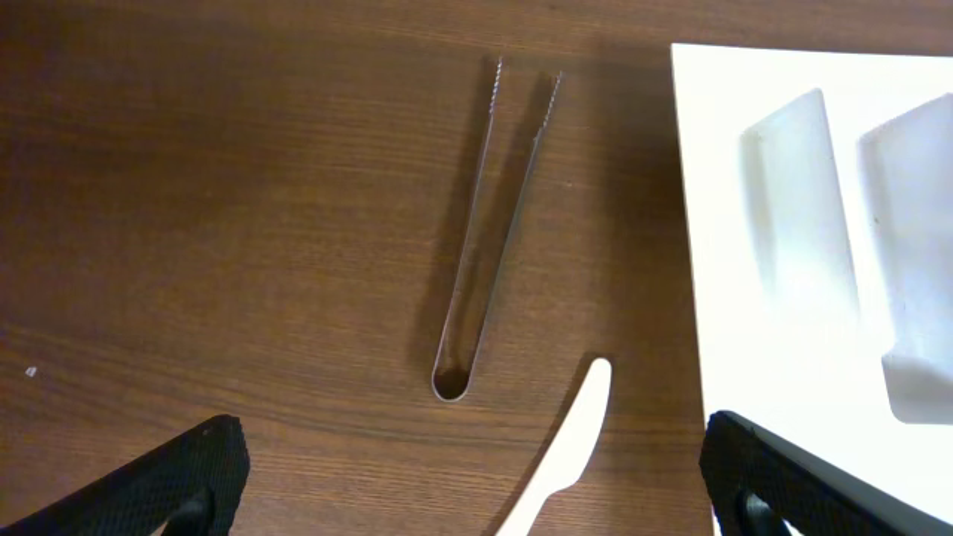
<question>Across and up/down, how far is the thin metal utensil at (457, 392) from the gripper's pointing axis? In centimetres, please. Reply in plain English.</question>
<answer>Move the gripper 1.2 cm left and 11.8 cm down.</answer>
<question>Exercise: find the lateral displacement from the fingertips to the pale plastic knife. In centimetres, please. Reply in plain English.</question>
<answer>Maybe 4.9 cm right.</answer>
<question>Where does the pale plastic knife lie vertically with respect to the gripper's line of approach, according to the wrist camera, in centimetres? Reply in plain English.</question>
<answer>14.7 cm down in the tool frame.</answer>
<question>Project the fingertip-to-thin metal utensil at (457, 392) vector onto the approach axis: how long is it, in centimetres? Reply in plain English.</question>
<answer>Estimated 15.2 cm.</answer>
